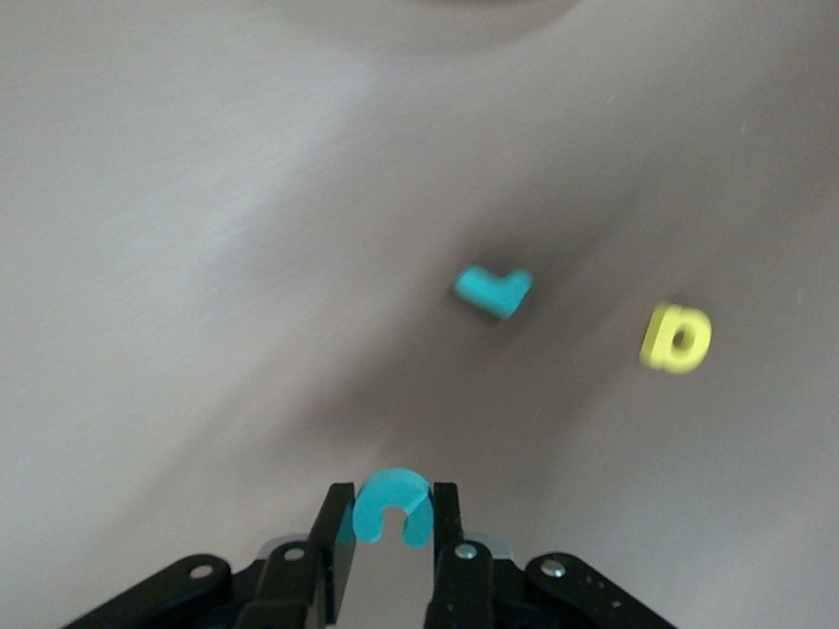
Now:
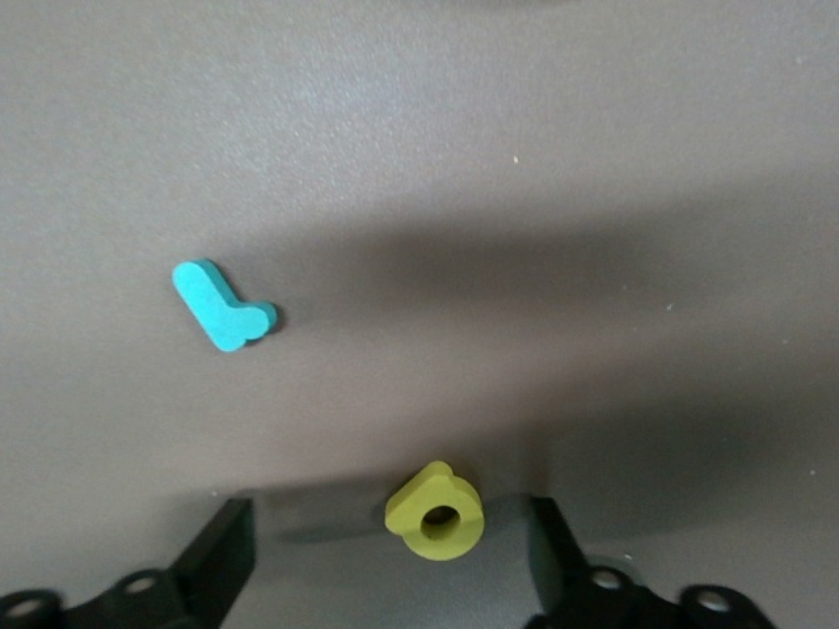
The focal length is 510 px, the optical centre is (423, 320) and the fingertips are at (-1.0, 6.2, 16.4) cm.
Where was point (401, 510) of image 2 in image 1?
[657, 347]
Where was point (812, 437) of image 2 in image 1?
out of view
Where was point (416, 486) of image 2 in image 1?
[657, 329]
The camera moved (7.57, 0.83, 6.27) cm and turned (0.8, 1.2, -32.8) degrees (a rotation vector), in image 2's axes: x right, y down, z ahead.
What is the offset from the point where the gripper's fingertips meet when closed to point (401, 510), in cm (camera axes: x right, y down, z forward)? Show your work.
Same point in image 1: (657, 347)
Lens distortion: small
Corrected for the turn = (657, 347) rotated by (-0.8, -1.2, 32.8) degrees = (592, 472)
Shift in x = 592 - 401 = 191 px
Pixels from centre = 592 - 423 = 169 px
Depth = (focal length * move right - pixels from centre * move ahead) / shift = (510 * 7.57 - 169 * 6.27) / 191 = (3860.7 - 1059.63) / 191 = 2801.07 / 191 = 14.7 cm
Right of the camera = (x - centre x) * depth / focal length = (401 - 423) * 14.7 / 510 = -0.6 cm
Down from the camera = (y - centre y) * depth / focal length = (510 - 320) * 14.7 / 510 = 5.5 cm
From the fingertips = (right, down, depth) - fingertips = (-0.6, 5.5, 14.7) - (-1.0, 6.2, 16.4) = (0.4, -0.7, -1.7) cm
Between the fingers? yes
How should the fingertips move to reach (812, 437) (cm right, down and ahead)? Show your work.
Same point in image 1: out of view, so can't triangulate
Depth ≈ 14.9 cm
Right of the camera ≈ 11.5 cm
Down from the camera ≈ 3.5 cm
From the fingertips = (right, down, depth) - fingertips = (11.5, 3.5, 14.9) - (-1.0, 6.2, 16.4) = (12.5, -2.7, -1.5) cm
Between the fingers? no
